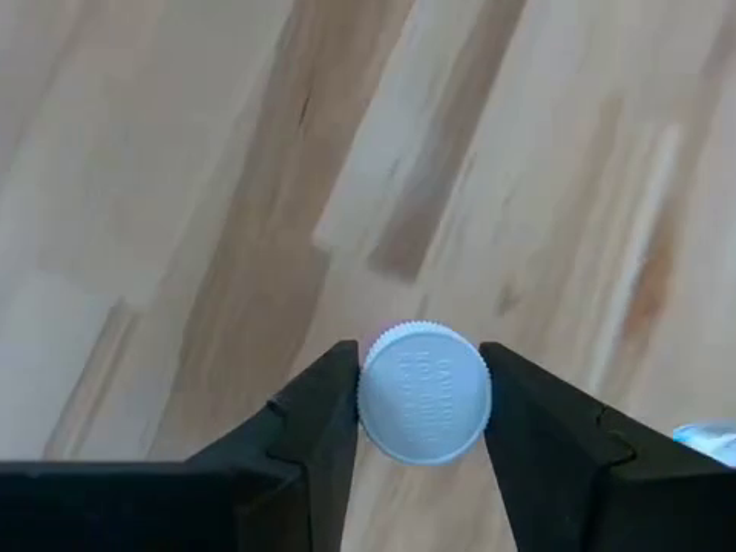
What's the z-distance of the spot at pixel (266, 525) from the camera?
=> 1.7 in.
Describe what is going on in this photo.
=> Two black gripper fingers hold an object with a round, ridged white cap, seen from above. Below is a wooden surface with a mix of pale and brown strips. Part of a light blue and white item shows at the right edge.
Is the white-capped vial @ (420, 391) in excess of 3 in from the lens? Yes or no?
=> Yes.
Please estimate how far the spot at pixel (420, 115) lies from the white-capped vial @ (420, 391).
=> 5.6 in.
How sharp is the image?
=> Somewhat soft and blurry.
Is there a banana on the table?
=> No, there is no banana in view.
